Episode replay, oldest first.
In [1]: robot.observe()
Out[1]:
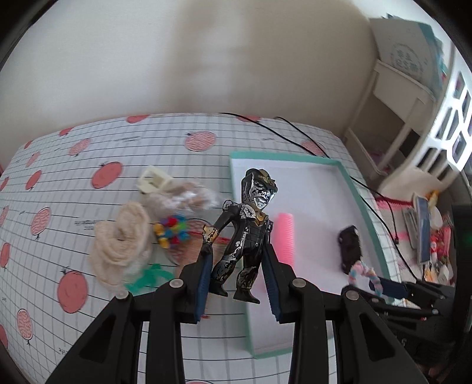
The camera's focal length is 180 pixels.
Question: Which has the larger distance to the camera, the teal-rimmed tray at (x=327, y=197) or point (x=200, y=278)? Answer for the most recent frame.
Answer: The teal-rimmed tray at (x=327, y=197).

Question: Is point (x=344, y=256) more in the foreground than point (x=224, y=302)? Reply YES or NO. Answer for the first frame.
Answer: NO.

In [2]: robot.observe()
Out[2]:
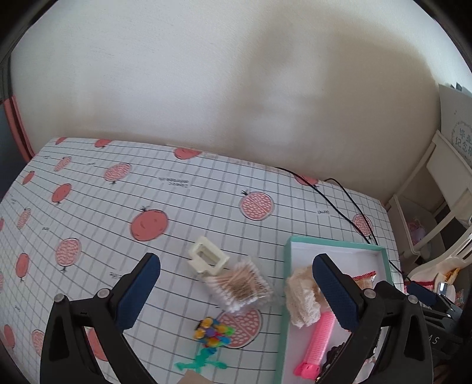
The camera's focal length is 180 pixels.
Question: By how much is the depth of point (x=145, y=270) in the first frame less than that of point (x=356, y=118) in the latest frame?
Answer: 14 centimetres.

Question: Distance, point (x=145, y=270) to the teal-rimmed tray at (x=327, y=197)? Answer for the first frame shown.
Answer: 30 centimetres.

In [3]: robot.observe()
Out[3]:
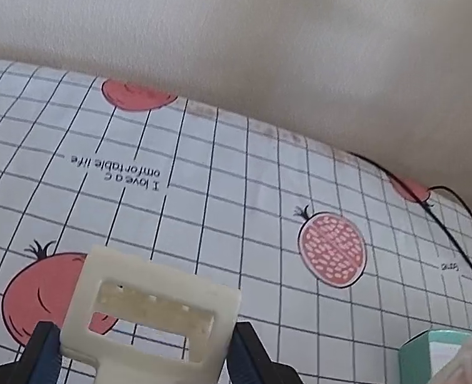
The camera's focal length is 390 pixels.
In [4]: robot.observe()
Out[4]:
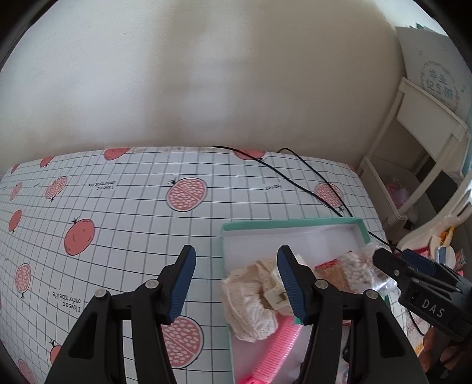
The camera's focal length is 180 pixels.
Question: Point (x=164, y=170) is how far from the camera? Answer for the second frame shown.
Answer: 37 centimetres.

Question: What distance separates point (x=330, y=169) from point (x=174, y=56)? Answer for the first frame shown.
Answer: 46 centimetres.

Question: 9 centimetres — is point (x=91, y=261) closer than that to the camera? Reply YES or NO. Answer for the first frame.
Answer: NO.

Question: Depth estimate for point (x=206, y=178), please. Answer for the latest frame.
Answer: 30 centimetres.

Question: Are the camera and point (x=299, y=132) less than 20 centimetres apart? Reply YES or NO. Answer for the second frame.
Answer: NO.

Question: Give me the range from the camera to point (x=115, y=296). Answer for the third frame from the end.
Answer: 6 centimetres.

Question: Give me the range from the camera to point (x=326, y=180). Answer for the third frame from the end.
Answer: 47 centimetres.

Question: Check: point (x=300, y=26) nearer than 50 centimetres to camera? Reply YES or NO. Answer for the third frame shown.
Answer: YES.

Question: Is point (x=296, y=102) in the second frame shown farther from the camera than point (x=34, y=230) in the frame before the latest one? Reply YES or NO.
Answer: YES.

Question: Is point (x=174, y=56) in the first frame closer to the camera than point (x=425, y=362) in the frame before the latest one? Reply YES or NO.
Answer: NO.

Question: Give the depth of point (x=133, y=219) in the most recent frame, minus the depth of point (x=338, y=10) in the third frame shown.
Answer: -11 centimetres.

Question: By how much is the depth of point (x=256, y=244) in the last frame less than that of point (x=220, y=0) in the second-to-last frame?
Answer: 11 centimetres.

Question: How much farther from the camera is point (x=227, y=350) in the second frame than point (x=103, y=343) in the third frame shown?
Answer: 8 centimetres.

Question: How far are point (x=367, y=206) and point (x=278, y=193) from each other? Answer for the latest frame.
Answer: 21 centimetres.

